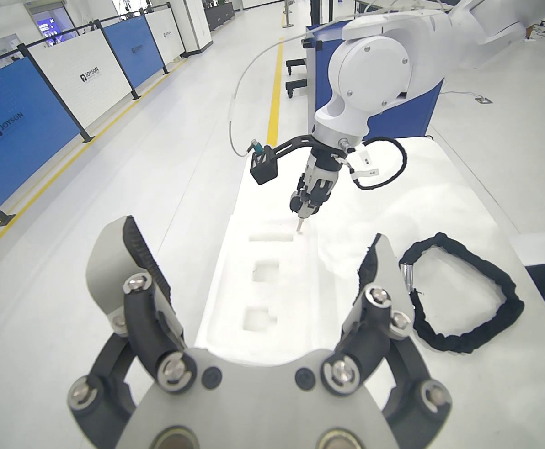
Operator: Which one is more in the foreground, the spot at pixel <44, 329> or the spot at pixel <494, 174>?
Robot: The spot at pixel <44, 329>, it seems.
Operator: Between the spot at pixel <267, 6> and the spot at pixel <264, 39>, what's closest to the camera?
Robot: The closer one is the spot at pixel <264, 39>.
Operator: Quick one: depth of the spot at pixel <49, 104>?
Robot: Depth: 2.2 m.
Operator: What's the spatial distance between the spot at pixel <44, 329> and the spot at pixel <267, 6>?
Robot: About 8.6 m.
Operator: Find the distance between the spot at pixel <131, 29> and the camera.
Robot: Roughly 3.4 m from the viewpoint.
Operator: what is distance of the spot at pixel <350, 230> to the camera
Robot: It's roughly 0.5 m from the lens.
